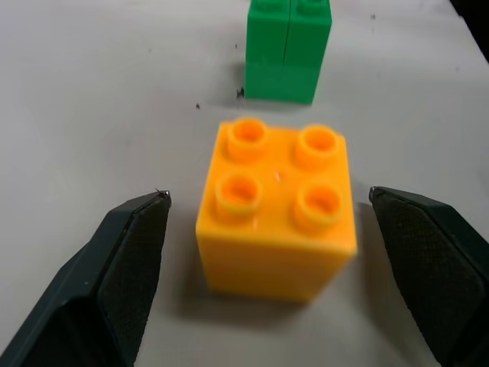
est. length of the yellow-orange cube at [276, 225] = 4.7 centimeters
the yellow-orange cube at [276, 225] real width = 3.3 centimeters
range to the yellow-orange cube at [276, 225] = 6.4 centimeters
